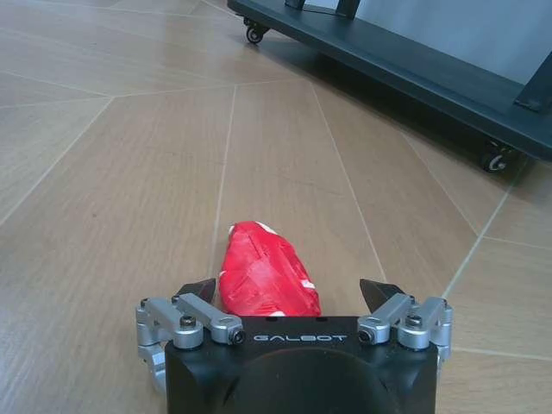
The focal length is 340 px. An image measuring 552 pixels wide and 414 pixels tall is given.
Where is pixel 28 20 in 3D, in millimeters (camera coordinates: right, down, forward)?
(-385, -301, 532)

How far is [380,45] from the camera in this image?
0.68 m

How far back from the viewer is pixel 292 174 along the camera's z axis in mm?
369

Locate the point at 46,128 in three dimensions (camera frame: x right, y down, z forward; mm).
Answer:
(-216, -78, 320)

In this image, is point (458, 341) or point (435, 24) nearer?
point (458, 341)

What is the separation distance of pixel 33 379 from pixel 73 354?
0.02 m

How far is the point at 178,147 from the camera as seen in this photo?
35.4cm

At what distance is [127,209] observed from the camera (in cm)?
26.5

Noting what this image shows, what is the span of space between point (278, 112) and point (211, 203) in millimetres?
249

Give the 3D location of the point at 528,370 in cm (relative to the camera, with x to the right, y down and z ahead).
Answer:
(18.4, 11.5, 24.2)

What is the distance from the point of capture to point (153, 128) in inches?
14.62

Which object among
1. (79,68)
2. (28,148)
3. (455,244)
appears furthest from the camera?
(79,68)

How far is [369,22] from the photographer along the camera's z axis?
940mm

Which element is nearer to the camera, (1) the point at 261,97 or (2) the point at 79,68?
(2) the point at 79,68

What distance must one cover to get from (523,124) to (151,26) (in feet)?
2.24

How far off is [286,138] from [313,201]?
0.13 metres

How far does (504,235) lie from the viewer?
385 mm

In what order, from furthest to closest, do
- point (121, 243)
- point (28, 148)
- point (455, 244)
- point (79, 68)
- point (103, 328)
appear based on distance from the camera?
point (79, 68) > point (455, 244) > point (28, 148) > point (121, 243) > point (103, 328)

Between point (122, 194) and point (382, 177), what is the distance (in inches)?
11.72

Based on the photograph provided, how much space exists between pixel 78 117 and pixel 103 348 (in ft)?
0.87

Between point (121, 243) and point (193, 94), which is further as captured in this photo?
point (193, 94)

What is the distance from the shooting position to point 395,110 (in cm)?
65.3

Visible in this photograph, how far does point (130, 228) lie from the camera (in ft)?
0.82
